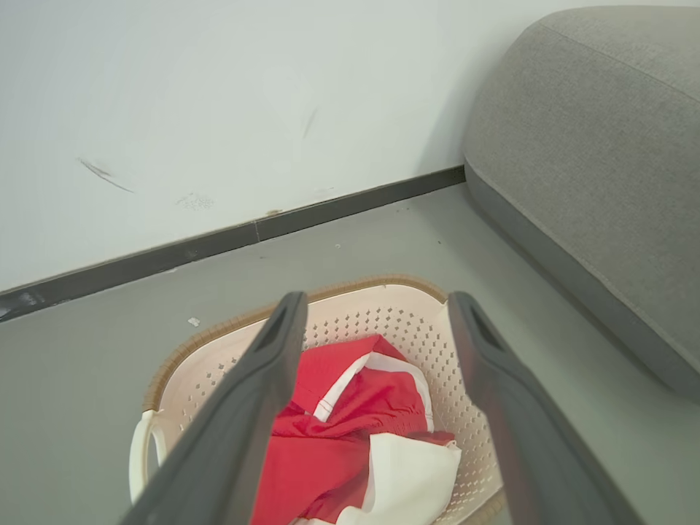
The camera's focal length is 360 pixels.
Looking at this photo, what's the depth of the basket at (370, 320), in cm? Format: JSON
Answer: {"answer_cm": 41}
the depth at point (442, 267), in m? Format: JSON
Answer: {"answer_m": 0.59}
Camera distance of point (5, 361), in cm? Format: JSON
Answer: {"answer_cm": 47}
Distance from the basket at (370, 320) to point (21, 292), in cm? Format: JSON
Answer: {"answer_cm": 45}
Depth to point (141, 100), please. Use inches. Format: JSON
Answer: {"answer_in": 15}
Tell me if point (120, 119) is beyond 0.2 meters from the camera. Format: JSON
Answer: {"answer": true}
